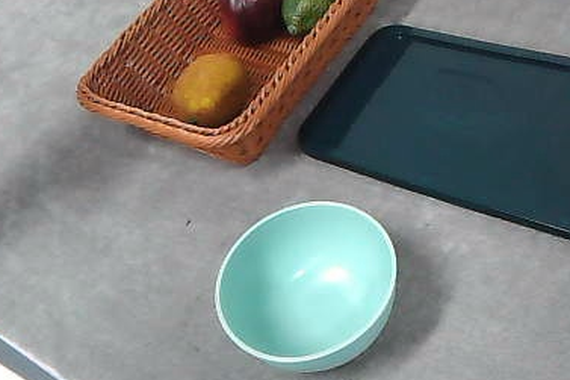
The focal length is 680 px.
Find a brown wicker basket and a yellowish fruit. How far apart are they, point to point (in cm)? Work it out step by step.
Brown wicker basket: at (157, 50), depth ≈ 65.0 cm
Yellowish fruit: at (210, 87), depth ≈ 57.6 cm
Gap in the image plane ≈ 8.1 cm
Depth gap = 65.0 − 57.6 = 7.4 cm
Distance = √(gap in the image plane² + depth gap²) = √(8.1² + 7.4²) = 11.0 cm
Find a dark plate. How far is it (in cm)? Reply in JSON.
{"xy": [492, 124], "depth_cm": 53.9}
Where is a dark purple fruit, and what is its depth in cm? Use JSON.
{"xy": [248, 0], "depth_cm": 61.8}
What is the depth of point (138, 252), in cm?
55.7
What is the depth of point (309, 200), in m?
0.546
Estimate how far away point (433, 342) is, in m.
0.448
